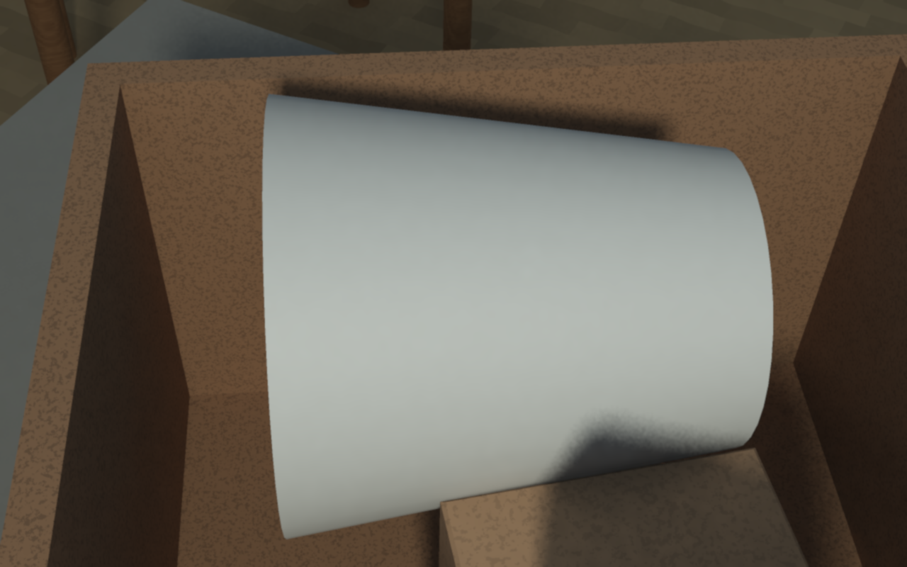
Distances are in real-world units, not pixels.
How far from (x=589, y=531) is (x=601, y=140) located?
7.5cm

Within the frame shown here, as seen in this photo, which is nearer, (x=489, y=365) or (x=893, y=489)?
(x=489, y=365)

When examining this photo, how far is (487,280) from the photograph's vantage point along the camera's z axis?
218mm

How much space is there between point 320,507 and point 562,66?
0.404 ft

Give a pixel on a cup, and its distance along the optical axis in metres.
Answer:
(497,307), 0.218 metres

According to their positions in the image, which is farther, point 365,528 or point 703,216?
point 365,528

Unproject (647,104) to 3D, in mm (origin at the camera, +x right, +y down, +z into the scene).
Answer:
(47, -43, 304)

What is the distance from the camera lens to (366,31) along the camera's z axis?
5.274ft

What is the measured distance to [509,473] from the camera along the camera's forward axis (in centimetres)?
23.4

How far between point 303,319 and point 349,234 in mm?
17

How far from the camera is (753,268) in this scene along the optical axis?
0.754 feet

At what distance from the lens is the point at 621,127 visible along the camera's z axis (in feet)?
1.014

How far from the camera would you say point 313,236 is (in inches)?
8.41

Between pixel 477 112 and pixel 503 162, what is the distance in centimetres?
7.4

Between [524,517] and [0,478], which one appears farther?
[0,478]

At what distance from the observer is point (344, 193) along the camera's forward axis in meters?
0.218

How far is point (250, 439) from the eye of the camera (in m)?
0.363

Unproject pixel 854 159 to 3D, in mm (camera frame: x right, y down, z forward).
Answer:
(104, -32, 324)
